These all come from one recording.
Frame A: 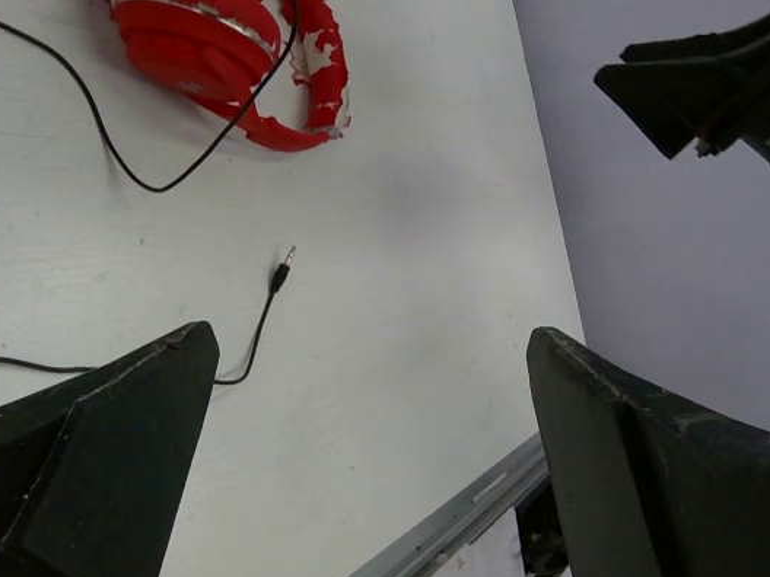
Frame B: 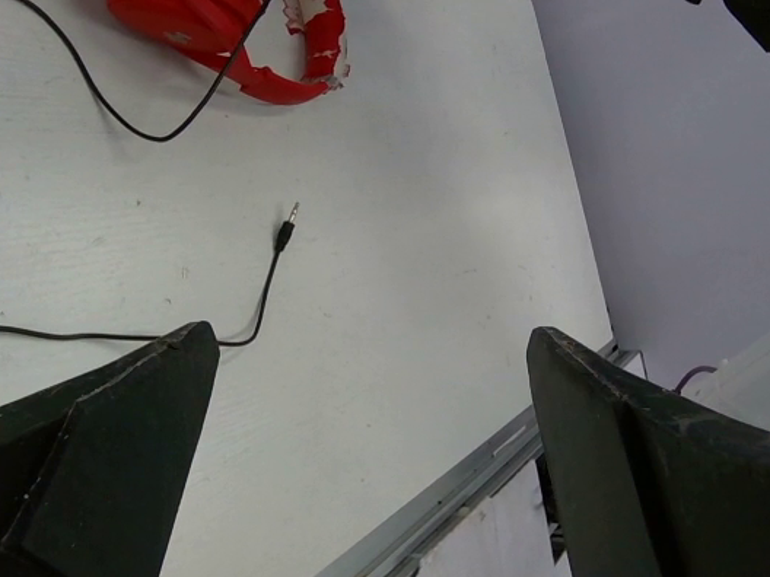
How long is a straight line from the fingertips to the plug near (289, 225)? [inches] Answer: 9.7
